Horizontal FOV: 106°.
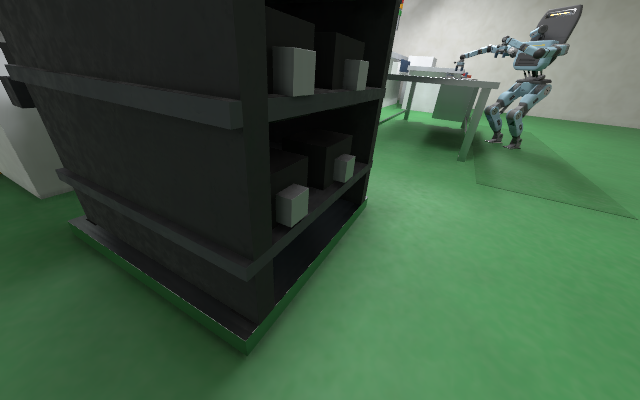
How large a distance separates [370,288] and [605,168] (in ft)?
12.466

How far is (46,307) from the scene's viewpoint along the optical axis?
86.0cm

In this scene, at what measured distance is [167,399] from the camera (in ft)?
2.141

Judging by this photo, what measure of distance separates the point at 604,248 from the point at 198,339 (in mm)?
2178

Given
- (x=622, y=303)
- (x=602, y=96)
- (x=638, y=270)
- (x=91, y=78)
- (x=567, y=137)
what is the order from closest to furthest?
(x=91, y=78) < (x=622, y=303) < (x=638, y=270) < (x=567, y=137) < (x=602, y=96)

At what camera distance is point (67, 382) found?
671mm

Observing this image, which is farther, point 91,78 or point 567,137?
point 567,137

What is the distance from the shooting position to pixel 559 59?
21.938 ft

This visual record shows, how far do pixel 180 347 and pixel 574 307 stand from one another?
5.070ft

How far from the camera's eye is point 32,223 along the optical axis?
1.264m

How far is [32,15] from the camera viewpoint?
693mm

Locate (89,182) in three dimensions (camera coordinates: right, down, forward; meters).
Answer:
(-0.924, -0.070, 0.967)

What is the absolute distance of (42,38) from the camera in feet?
2.352

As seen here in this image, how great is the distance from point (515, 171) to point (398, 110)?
4343mm

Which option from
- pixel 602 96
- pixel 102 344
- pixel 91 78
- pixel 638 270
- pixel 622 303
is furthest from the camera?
pixel 602 96

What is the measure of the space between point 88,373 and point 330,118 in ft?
4.582

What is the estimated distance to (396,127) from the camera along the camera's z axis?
4.276 m

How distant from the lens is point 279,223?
31.57 inches

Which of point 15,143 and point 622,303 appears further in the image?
point 15,143

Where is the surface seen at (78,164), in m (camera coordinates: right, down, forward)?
(-0.974, -0.143, 0.974)

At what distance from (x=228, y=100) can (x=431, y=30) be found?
32.052ft

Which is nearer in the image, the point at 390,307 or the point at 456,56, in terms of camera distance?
the point at 390,307

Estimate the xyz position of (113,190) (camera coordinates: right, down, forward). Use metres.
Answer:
(-0.776, -0.036, 0.907)
